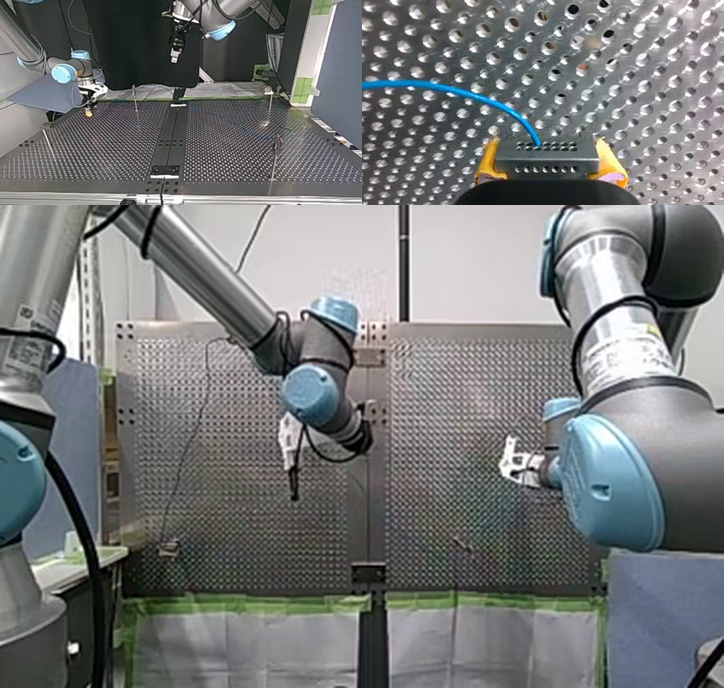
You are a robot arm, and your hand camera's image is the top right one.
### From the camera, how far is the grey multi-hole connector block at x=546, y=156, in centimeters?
11.3 cm

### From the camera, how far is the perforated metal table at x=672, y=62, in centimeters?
19.2 cm

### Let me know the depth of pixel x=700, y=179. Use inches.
9.5 in

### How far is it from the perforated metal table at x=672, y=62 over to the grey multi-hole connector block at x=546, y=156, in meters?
0.126 m

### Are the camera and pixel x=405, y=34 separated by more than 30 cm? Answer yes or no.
no

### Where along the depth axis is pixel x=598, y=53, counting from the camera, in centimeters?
19.3 cm

